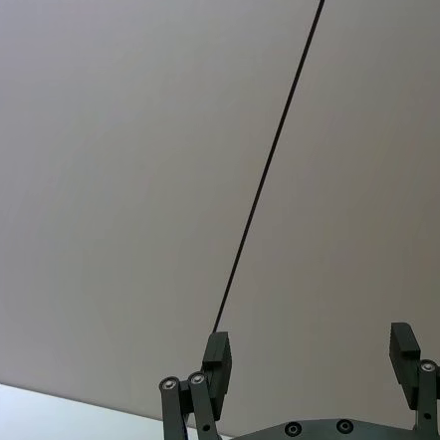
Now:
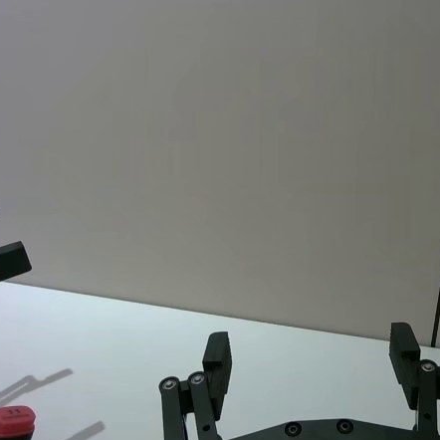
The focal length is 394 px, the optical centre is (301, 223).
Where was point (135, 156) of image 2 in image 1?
out of view
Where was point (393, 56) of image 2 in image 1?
[185, 222]
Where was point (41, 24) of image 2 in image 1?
out of view
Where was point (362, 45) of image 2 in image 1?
[163, 208]
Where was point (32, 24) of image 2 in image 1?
out of view
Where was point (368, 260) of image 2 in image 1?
[142, 357]
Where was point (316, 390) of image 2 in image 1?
out of view
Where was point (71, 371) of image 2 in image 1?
out of view
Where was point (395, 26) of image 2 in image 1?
[189, 204]
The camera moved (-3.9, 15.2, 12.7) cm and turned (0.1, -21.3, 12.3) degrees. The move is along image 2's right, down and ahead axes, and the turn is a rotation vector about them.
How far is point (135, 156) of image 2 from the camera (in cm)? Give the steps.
Match in image 1: out of view, so can't triangulate
Depth by eye ≈ 42.4 cm
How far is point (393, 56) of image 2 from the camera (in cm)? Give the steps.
Match in image 1: (185, 222)
Lens distortion: small
Without the rotation = (185, 222) rotated by (-0.1, 21.3, -12.3) degrees = (336, 231)
Disparity in y = 231 - 56 = 175 px
Pixels from centre = 231 - 223 = 8 px
Depth = (focal length · move down - pixels from centre · move ahead) / disparity = (394 · 15.2 - 8 · 12.7) / 175 = (5988.8 - 101.6) / 175 = 5887.2 / 175 = 33.6 cm
